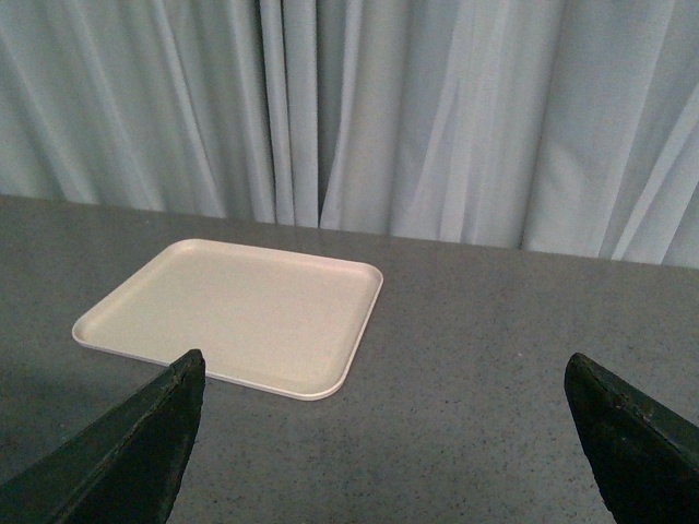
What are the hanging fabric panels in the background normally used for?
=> Covering windows or dividing spaces
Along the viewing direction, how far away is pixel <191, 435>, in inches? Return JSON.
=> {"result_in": 3.6}
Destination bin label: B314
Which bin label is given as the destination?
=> The destination bin label is B314.
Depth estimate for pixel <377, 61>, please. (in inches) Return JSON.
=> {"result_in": 21.3}
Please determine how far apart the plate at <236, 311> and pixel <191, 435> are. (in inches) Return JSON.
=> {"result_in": 16.9}
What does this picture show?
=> An empty, pale pinkish-cream rectangular tray sits on a dark grey speckled surface in front of light grey curtains, with two black gripper fingers in the foreground.
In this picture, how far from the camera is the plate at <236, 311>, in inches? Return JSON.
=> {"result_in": 20.0}
